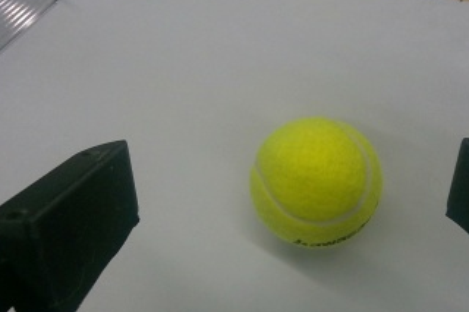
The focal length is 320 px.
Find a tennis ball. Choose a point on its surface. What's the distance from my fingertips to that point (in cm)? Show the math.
Where the fingertips would meet: at (294, 175), depth ≈ 11.2 cm
Tennis ball: at (315, 173), depth ≈ 13.4 cm
Forward = object depth − fingertip depth = 13.4 − 11.2 = 2.2 cm
Right of the fingertips ≈ 1.1 cm
Down from the fingertips ≈ 0.1 cm
Straight-line distance = √(forward² + right² + down²) = √(2.2² + 1.1² + 0.1²) = 2.5 cm
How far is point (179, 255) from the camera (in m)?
0.196
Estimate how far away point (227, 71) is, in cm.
25.7
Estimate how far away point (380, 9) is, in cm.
25.6
